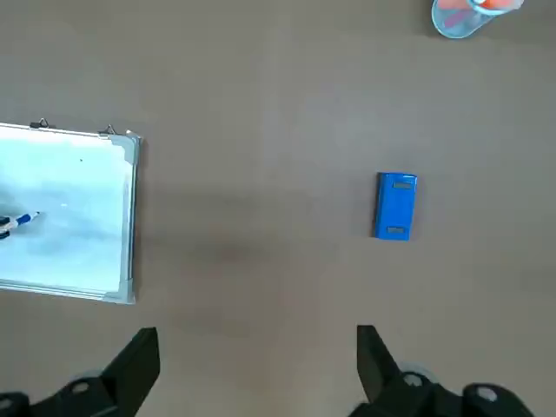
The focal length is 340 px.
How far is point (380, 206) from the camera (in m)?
0.548
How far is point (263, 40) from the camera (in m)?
0.543
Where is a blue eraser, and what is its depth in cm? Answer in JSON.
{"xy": [396, 205], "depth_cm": 53.8}
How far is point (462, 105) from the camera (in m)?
0.545
